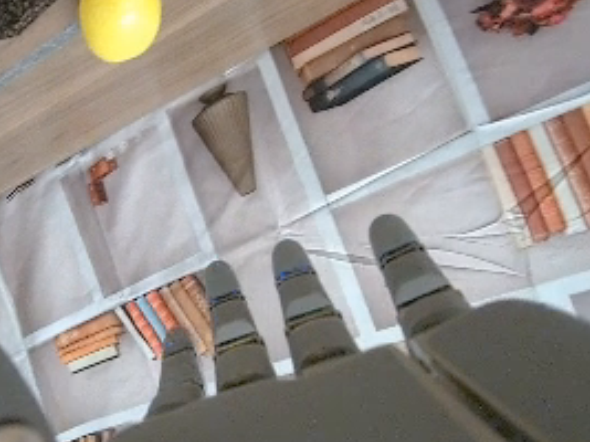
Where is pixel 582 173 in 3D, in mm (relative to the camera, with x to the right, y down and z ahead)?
(256, -38, 588)

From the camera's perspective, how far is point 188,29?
0.492 metres

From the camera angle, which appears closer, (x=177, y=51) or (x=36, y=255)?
(x=177, y=51)

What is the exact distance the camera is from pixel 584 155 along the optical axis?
1.930ft

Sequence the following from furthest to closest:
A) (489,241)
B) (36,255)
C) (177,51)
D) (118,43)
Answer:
(36,255) → (489,241) → (177,51) → (118,43)

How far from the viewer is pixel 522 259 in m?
0.594

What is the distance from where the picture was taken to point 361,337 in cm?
62.2

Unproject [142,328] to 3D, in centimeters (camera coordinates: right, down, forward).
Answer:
(-21.8, 14.2, 67.5)

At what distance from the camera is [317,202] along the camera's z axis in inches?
24.67

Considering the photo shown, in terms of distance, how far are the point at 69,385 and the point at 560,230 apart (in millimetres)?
647

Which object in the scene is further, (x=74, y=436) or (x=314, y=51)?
(x=74, y=436)

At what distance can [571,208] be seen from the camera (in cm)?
58.7

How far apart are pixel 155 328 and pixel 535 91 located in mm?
494

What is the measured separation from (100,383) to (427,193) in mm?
502

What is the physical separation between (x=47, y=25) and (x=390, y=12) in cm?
38.9

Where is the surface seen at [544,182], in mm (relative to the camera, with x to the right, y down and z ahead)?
(228, -32, 591)

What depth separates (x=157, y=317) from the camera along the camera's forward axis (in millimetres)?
671

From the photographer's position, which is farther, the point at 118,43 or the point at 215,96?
the point at 215,96

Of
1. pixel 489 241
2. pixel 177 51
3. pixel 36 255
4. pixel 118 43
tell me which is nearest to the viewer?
pixel 118 43

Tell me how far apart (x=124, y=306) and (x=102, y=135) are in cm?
22.8

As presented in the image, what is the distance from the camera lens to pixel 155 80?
1.868 ft

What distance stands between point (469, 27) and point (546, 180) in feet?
0.536

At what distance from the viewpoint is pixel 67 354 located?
2.304 ft
